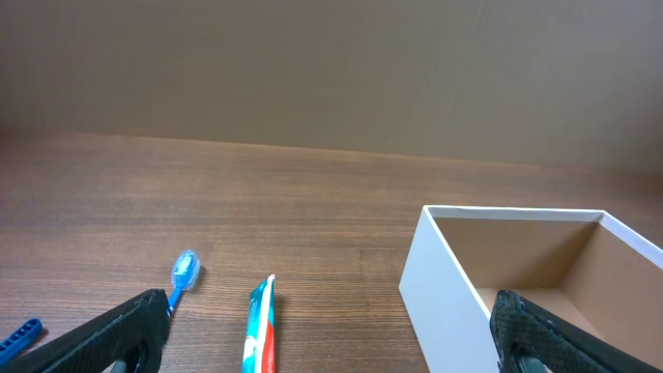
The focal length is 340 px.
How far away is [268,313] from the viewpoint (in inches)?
10.69

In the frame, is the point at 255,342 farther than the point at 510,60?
No

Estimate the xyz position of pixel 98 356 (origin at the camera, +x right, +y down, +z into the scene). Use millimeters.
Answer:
(-48, 35, 68)

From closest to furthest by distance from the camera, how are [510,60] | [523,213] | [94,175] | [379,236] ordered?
[523,213] < [379,236] < [94,175] < [510,60]

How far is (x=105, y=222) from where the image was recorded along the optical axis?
0.379 m

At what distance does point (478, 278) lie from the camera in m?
0.343

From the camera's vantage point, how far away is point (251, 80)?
0.557 meters

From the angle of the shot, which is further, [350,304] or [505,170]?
[505,170]

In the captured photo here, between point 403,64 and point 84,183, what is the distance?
50.5 centimetres

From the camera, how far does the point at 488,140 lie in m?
0.646

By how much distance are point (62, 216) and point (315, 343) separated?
1.075 feet

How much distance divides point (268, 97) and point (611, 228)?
0.492 metres

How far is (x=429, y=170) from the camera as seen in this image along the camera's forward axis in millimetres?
597

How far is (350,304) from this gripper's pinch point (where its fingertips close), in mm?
236

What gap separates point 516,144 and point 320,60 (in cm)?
41.3

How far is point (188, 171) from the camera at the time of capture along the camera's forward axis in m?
0.500

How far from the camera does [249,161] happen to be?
552 mm

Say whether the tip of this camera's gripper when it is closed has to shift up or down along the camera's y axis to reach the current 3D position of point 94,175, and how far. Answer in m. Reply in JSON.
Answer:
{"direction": "up", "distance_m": 0.050}

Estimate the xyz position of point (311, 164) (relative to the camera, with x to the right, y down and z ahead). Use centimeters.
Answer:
(-3.6, -3.9, 56.6)

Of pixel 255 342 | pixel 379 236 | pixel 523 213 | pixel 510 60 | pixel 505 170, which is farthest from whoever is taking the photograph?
pixel 505 170

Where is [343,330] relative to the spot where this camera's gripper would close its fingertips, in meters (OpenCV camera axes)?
(0.011, 0.091, 0.198)

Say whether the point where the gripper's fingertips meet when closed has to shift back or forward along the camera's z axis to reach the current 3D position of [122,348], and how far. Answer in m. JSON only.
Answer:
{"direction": "back", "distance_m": 0.020}

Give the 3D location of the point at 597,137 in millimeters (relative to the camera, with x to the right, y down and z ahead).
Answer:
(524, -100, 659)

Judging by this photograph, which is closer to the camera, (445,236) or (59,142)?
(445,236)

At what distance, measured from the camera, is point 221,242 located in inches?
14.63

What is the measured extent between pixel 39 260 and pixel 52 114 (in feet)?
1.194

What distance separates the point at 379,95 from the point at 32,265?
20.15 inches
